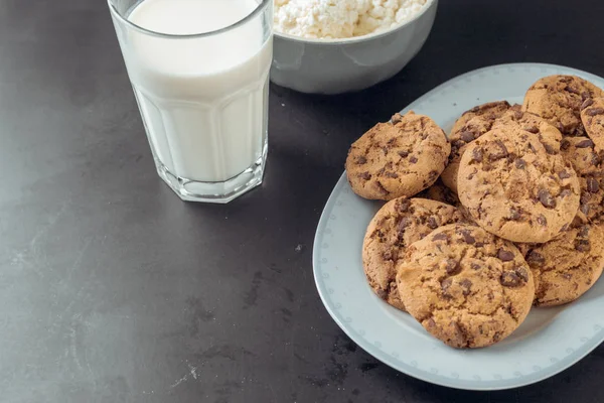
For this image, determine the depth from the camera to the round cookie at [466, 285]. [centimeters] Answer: Approx. 52.5cm
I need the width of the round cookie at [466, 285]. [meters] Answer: Approx. 0.064m
